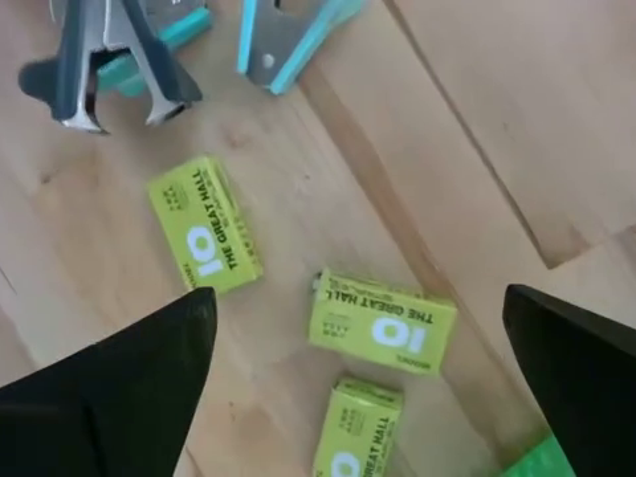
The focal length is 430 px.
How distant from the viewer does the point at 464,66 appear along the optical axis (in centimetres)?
15.5

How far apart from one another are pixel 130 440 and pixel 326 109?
133 mm

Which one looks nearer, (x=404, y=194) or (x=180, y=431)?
(x=180, y=431)

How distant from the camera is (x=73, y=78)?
0.150 metres

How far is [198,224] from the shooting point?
0.170 m

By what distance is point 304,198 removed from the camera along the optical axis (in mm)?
174

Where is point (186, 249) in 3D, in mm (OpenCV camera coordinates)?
(-52, 4, 172)

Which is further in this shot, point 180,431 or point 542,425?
point 542,425

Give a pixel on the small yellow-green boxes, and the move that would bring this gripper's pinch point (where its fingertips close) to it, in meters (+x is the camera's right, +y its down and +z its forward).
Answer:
(384, 322), offset (0.011, 0.013, 0.052)

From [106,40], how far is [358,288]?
0.408 ft

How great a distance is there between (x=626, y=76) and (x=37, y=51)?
9.20 inches

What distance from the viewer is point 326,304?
0.163m

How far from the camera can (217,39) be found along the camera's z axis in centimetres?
17.2

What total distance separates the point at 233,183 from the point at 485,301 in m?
0.111

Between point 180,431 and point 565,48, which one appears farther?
point 565,48

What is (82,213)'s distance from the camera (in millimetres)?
195

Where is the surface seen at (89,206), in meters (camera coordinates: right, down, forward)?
(-0.101, -0.014, 0.194)

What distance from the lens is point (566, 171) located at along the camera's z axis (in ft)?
0.502
